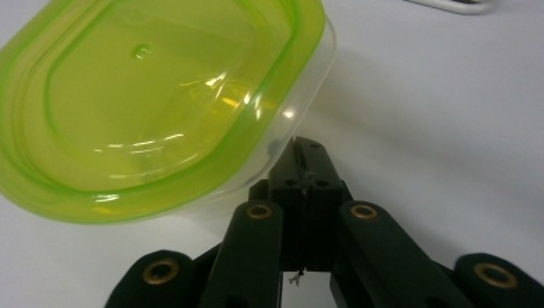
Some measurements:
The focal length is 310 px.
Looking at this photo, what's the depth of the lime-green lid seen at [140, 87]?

The camera is 15.8 cm from the lime-green lid seen at [140, 87].

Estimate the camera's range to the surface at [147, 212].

11.6 cm.

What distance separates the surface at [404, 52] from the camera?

Around 14.4 cm.

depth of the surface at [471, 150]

Around 11.9 cm.

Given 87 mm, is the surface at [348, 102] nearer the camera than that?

no

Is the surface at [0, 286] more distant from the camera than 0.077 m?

yes

